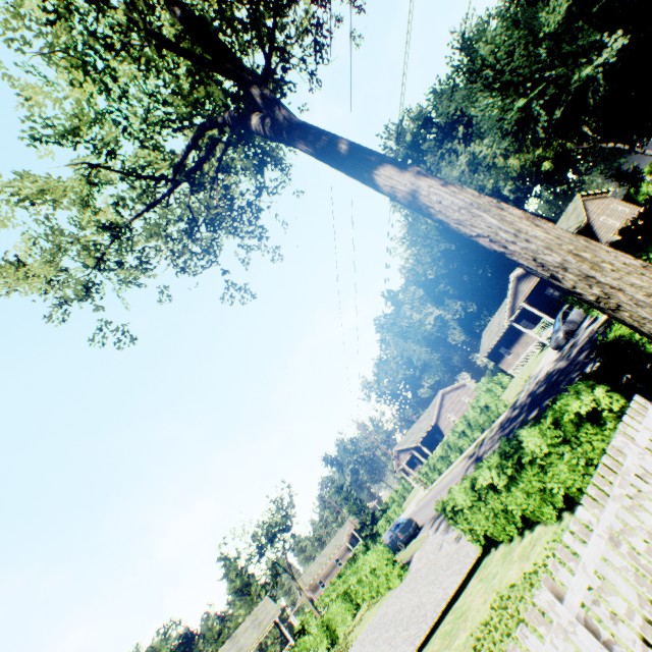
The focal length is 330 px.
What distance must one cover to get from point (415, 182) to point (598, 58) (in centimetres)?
1430

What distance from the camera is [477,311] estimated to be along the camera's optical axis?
60562 mm

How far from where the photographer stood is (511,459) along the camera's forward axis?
799 centimetres

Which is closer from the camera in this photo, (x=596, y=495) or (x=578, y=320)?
(x=596, y=495)

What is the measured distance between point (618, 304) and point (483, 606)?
845 centimetres

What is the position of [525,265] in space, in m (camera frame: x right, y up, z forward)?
(2.37, 0.72, 3.88)

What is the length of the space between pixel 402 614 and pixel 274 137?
16528mm

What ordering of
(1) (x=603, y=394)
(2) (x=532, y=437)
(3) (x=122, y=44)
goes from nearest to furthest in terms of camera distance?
1. (3) (x=122, y=44)
2. (1) (x=603, y=394)
3. (2) (x=532, y=437)

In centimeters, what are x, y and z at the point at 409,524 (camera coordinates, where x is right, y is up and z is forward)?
(623, -1486, 2445)

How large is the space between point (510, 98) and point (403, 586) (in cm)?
2387

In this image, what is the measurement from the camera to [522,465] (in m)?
7.80

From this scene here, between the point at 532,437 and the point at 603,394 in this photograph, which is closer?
the point at 603,394

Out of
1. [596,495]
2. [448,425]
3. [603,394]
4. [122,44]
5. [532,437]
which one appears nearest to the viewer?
[596,495]

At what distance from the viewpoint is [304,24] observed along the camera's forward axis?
46.5 ft

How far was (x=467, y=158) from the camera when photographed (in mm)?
48500

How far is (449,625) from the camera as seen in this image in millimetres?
8734

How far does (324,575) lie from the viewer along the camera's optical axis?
65.9m

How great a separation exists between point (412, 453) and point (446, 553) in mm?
46948

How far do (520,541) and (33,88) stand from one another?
14470mm

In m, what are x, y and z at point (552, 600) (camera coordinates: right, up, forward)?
(2.09, -2.53, 3.01)

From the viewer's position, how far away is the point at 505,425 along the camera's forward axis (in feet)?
76.4

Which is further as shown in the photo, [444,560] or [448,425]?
[448,425]

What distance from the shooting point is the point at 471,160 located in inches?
1932
